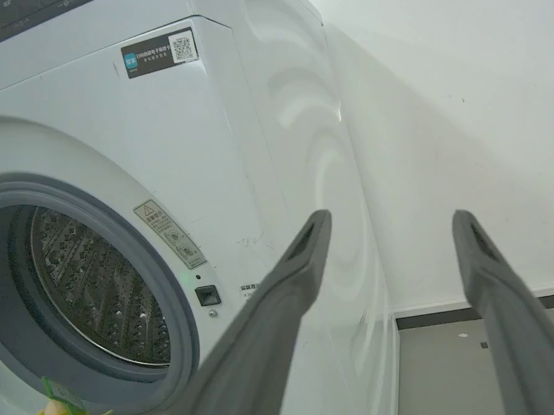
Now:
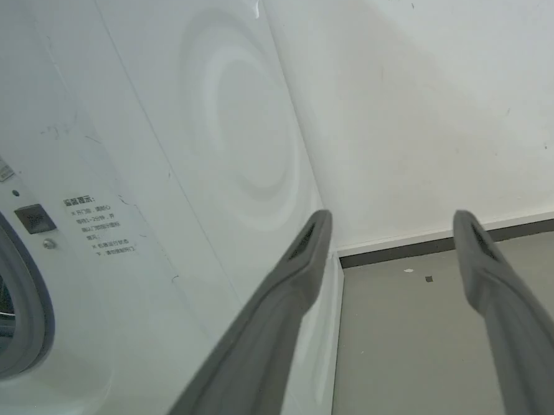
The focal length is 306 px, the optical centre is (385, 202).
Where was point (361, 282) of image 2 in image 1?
[418, 344]
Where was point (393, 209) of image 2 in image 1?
[446, 274]
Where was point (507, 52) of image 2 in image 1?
[550, 134]
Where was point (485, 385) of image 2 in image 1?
out of view
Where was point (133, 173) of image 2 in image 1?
hidden
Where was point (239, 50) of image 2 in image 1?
[332, 153]
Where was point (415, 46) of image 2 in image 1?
[466, 133]
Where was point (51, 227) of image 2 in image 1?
[218, 301]
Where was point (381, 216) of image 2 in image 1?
[435, 280]
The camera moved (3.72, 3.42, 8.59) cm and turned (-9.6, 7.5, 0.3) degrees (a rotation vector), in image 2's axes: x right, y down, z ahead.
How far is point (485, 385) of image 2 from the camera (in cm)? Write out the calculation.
Match in image 1: out of view, so can't triangulate
Estimated depth ≈ 52.7 cm
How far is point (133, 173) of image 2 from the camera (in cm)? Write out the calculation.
Match in image 1: hidden, so can't triangulate
Estimated depth ≈ 20.2 cm
